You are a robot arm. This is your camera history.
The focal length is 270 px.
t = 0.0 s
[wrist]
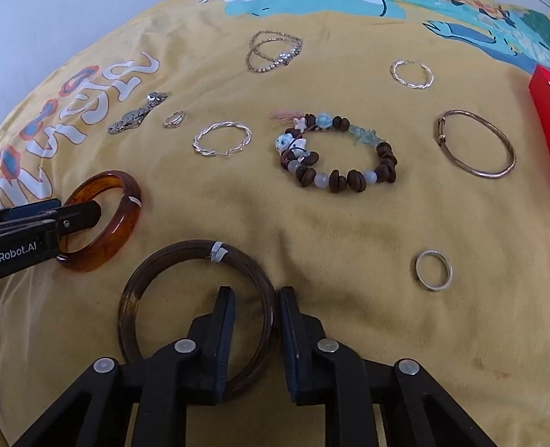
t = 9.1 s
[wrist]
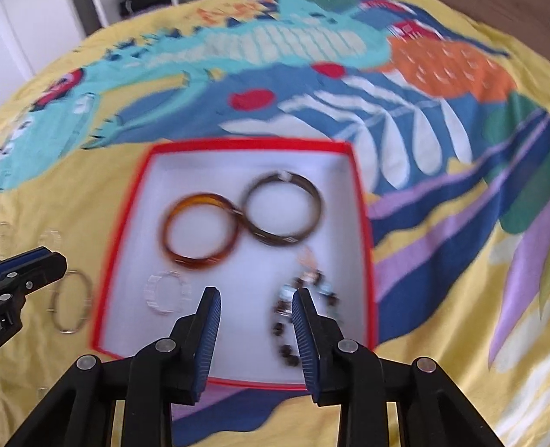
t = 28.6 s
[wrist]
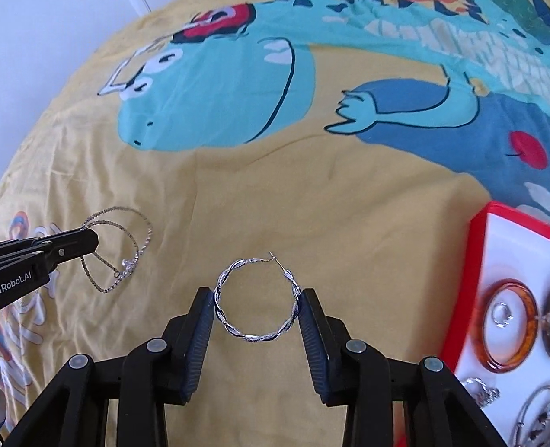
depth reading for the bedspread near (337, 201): 216 mm
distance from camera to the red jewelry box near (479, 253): 145 mm
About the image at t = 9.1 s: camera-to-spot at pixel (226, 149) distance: 249 mm
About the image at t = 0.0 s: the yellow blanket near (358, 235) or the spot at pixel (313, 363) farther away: the yellow blanket near (358, 235)
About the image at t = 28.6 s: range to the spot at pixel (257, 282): 206 mm
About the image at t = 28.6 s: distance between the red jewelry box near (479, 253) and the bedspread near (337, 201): 122 mm
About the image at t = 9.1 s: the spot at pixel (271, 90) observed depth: 338 mm
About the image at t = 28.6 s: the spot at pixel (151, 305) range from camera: 215 mm
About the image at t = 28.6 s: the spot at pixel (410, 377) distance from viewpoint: 63 mm
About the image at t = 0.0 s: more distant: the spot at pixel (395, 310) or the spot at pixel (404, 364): the spot at pixel (395, 310)
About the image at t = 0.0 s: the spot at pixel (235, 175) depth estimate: 146 mm
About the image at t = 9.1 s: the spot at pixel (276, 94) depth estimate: 332 mm
